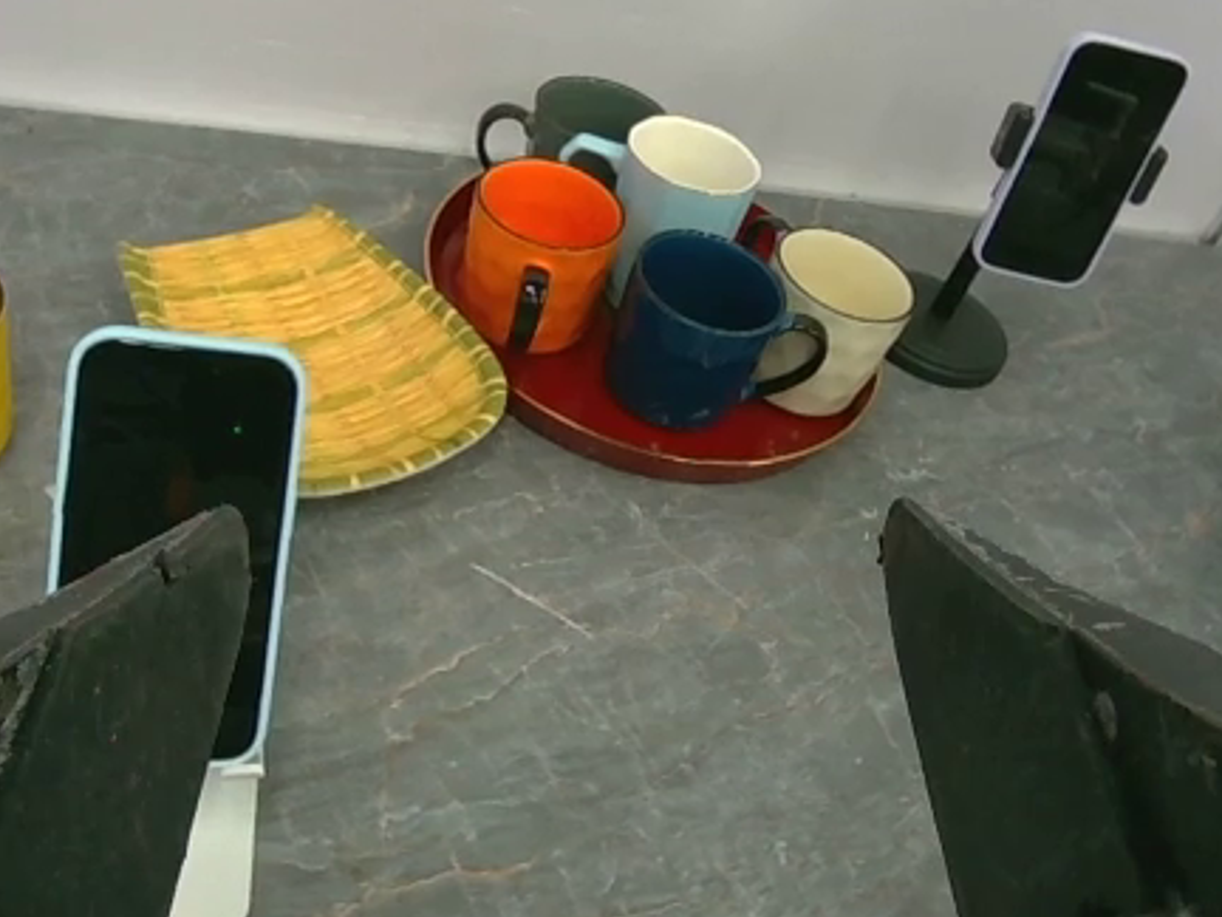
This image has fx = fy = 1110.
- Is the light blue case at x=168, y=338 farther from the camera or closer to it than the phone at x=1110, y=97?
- Closer
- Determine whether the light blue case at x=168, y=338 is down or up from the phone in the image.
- Down
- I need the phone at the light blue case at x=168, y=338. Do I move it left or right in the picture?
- Left
